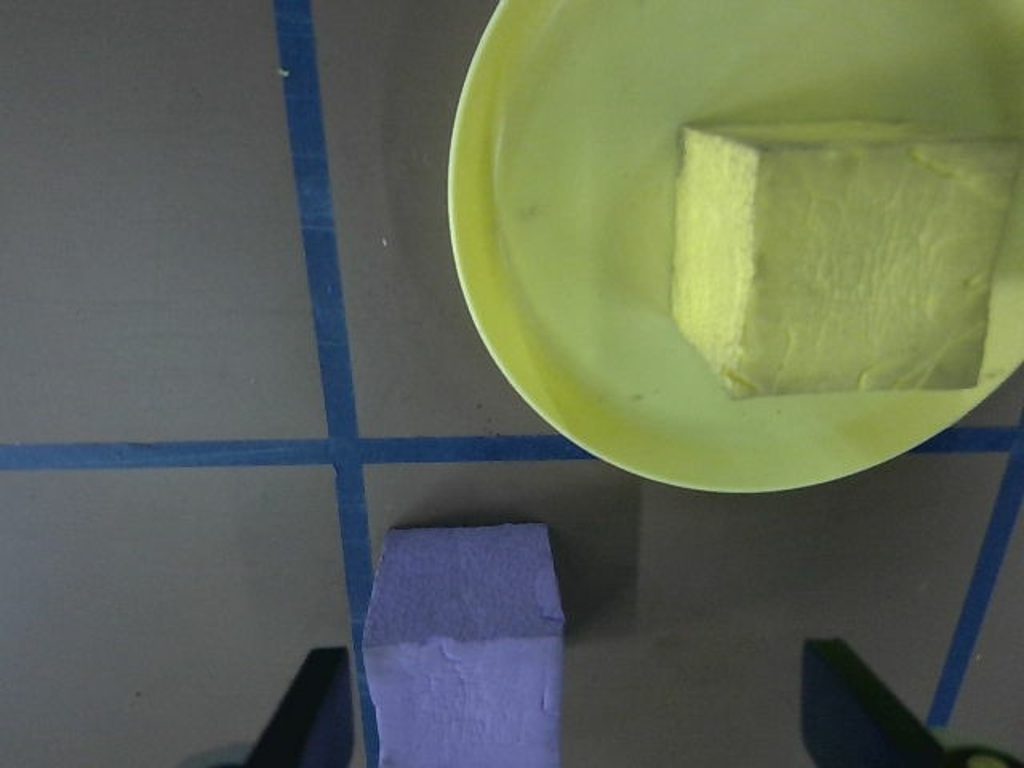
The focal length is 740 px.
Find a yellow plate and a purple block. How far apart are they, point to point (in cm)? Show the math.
Yellow plate: pixel (581, 92), depth: about 20.4 cm
Purple block: pixel (464, 620), depth: about 22.0 cm
Gap across the image: about 15.5 cm
Depth gap = 22.0 - 20.4 = 1.6 cm
Straight-line distance = sqrt(gap across the image^2 + depth gap^2) = sqrt(15.5^2 + 1.6^2) = 15.6 cm
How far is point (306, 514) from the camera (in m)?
0.26
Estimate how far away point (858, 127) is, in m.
0.20
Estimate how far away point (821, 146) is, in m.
0.16
